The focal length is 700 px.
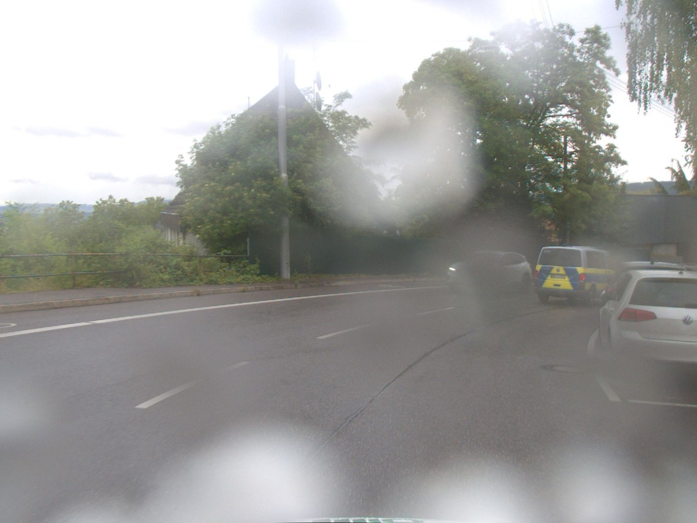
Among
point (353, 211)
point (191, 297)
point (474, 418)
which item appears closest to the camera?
point (474, 418)

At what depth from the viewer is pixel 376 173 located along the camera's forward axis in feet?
97.2

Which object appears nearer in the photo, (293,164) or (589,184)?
(293,164)

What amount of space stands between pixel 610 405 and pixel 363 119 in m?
22.4

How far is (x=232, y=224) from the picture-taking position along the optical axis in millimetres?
24703

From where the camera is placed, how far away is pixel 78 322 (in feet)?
42.5

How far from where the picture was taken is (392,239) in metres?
33.5

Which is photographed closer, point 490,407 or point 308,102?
point 490,407

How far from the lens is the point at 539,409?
7439mm

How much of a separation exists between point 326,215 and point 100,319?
50.1ft

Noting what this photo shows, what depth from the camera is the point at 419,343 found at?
12377 millimetres

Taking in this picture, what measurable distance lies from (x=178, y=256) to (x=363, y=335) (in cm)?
1070

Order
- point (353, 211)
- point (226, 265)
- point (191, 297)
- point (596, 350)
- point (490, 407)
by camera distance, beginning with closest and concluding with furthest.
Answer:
1. point (490, 407)
2. point (596, 350)
3. point (191, 297)
4. point (226, 265)
5. point (353, 211)

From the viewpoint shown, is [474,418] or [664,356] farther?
[664,356]

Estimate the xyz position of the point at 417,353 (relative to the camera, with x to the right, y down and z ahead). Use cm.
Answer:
(109, 137, 1104)

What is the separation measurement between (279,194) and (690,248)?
42768 mm

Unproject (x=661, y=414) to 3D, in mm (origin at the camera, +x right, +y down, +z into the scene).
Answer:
(3225, 1502, 7335)

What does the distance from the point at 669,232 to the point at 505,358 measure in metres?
49.7

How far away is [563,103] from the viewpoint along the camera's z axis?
3966 centimetres

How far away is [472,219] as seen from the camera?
45.4 metres

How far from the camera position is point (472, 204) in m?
39.7

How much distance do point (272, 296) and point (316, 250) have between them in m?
8.26

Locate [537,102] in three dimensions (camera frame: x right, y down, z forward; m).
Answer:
(11.27, -9.03, 42.16)
